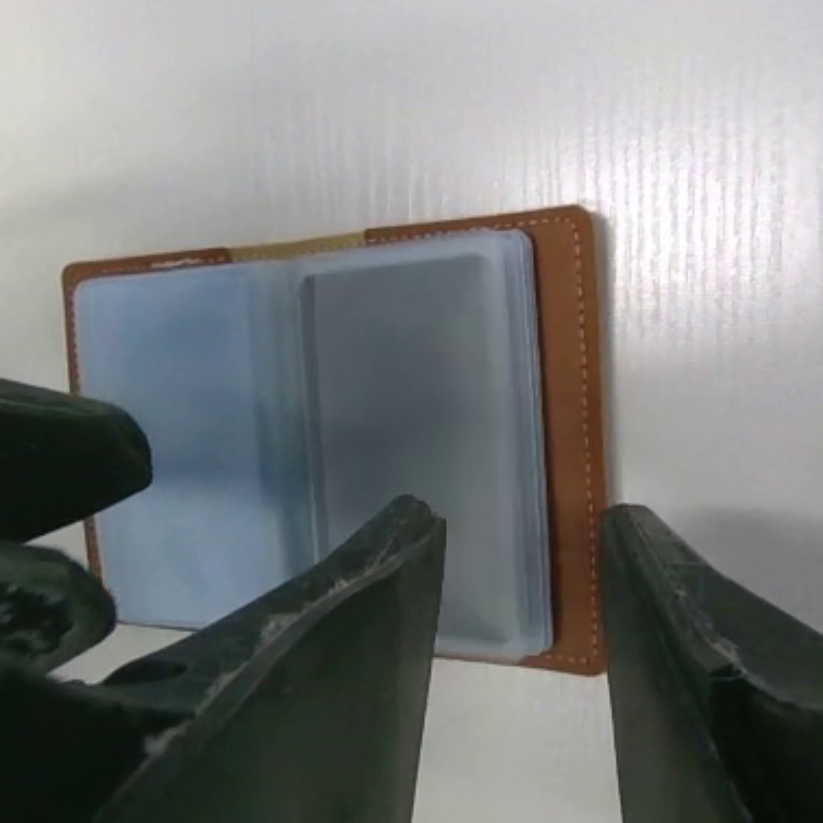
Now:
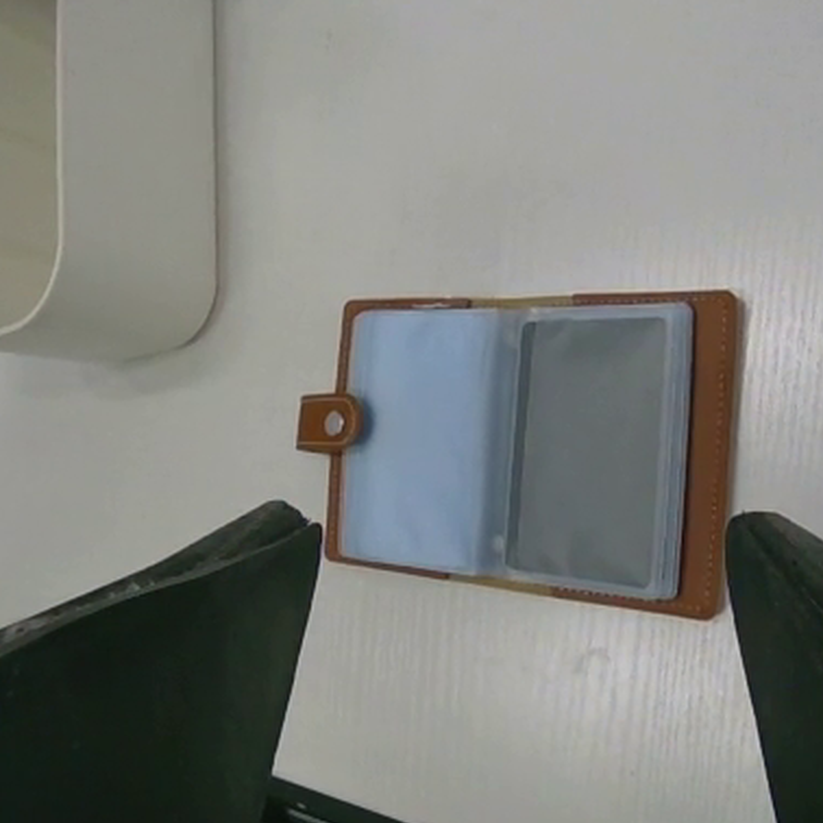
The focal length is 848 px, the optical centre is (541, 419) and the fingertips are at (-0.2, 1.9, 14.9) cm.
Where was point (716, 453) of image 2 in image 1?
[585, 440]
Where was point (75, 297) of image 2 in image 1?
out of view
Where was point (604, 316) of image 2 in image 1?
[408, 259]
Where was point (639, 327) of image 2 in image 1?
[458, 271]
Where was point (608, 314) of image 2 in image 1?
[414, 255]
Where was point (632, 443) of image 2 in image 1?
[467, 436]
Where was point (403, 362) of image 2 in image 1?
[149, 343]
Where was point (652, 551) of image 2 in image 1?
[512, 588]
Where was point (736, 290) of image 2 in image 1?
[591, 202]
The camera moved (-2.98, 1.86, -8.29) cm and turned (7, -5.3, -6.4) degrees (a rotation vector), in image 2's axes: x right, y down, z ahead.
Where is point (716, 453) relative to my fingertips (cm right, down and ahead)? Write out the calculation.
Same point in image 1: (585, 440)
Lens distortion: small
Without the rotation = (585, 440) rotated by (-7, 5.3, 6.4) degrees = (657, 554)
Shift in y = 554 − 453 = 101 px
Pixels from centre = 554 − 419 = 135 px
Depth = (focal length × move down − pixels from centre × move ahead) ÷ shift = (848 × 1.86 − 135 × (-8.29)) ÷ 101 = (1577.28 − (-1119.15)) ÷ 101 = 2696.43 ÷ 101 = 26.7 cm
Right of the camera = (x − centre x) × depth ÷ focal length = (716 − 541) × 26.7 ÷ 848 = 5.5 cm
Down from the camera = (y − centre y) × depth ÷ focal length = (453 − 419) × 26.7 ÷ 848 = 1.1 cm
Offset = (right, down, depth) − fingertips = (5.5, 1.1, 26.7) − (-0.2, 1.9, 14.9) = (5.7, -0.8, 11.8) cm
Would the fingertips close on that exact spot? no
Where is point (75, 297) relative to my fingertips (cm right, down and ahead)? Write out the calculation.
Same point in image 1: out of view, so can't triangulate
Estimated depth ≈ 31.1 cm
Right of the camera ≈ -17.4 cm
Down from the camera ≈ -4.6 cm
Offset = (right, down, depth) − fingertips = (-17.4, -4.6, 31.1) − (-0.2, 1.9, 14.9) = (-17.2, -6.5, 16.2) cm
Would the fingertips close on that exact spot? no
